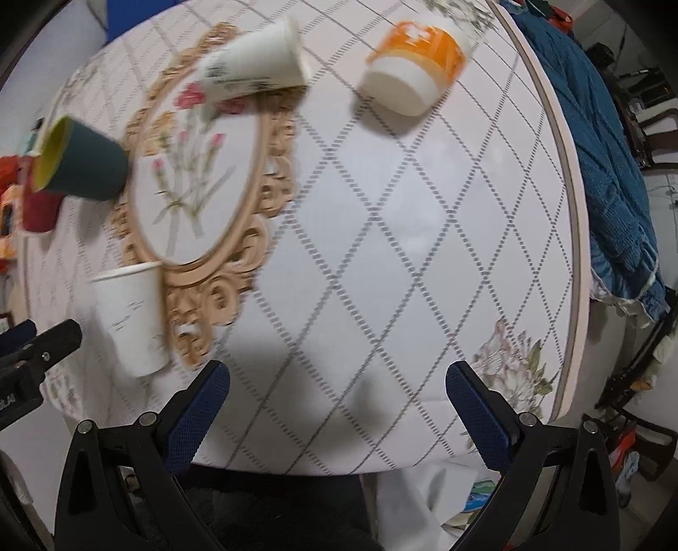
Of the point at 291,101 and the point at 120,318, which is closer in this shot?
the point at 120,318

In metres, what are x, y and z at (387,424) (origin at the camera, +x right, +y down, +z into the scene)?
(0.048, 0.129, 0.220)

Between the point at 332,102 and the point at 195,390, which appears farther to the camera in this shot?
the point at 332,102

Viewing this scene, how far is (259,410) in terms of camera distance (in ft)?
0.715

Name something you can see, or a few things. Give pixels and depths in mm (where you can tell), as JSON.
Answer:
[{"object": "round table", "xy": [381, 212], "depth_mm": 204}, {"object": "blue cloth", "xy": [610, 169]}]

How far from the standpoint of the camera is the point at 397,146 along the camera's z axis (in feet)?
0.653

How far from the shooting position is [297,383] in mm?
216

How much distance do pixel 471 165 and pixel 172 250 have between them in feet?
0.944

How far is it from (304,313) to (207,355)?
0.333 feet

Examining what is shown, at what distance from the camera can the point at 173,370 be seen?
214 millimetres

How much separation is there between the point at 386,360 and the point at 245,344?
12.2 centimetres

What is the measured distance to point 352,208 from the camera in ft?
0.669

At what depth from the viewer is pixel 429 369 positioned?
0.216 meters

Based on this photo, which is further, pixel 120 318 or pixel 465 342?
pixel 465 342

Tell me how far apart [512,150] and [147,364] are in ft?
1.333

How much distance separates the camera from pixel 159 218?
201 mm

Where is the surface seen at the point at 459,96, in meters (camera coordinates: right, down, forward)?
(0.127, -0.198, 0.193)

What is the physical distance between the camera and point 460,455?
22.5 centimetres
